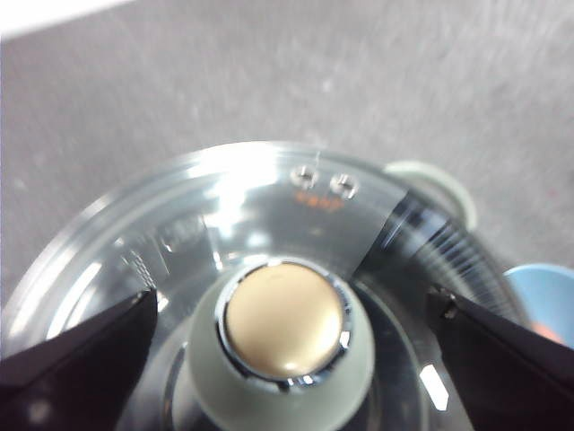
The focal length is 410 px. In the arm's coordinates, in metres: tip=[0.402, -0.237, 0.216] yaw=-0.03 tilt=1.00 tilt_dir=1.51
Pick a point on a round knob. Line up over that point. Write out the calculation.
Round knob: pixel (283, 313)
Where the gripper would land: (293, 303)
Gap right in the image ≈ -0.003 m
Gap up in the image ≈ -0.003 m
Image right, in the arm's axes = (cos(yaw), sin(yaw)) = (cos(-0.03), sin(-0.03)) = (1.000, -0.030)
Image up, in the arm's axes = (-sin(yaw), cos(yaw)) = (0.030, 1.000)
Move = gap right × image right + gap up × image up = -0.003 × (1.000, -0.030) + (-0.003) × (0.030, 1.000) = (-0.003, -0.003) m
New position = tip + move = (0.402, -0.237) + (-0.003, -0.003) = (0.399, -0.240) m
Length of the move = √((-0.003)² + (-0.003)²) = 0.004 m
Lined up to begin with (within 0.02 m)? 0.004 < 0.02, so yes
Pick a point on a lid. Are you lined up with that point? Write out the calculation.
Lid: pixel (228, 208)
Where the gripper would land: (293, 303)
Gap right in the image ≈ -0.036 m
Gap up in the image ≈ 0.090 m
Image right, in the arm's axes = (cos(yaw), sin(yaw)) = (cos(-0.03), sin(-0.03)) = (1.000, -0.030)
Image up, in the arm's axes = (-sin(yaw), cos(yaw)) = (0.030, 1.000)
Move = gap right × image right + gap up × image up = -0.036 × (1.000, -0.030) + 0.090 × (0.030, 1.000) = (-0.033, 0.091) m
New position = tip + move = (0.402, -0.237) + (-0.033, 0.091) = (0.369, -0.146) m
Length of the move = √((-0.033)² + 0.091²) = 0.097 m
Lined up (within 0.02 m)? 0.097 ≥ 0.02, so no
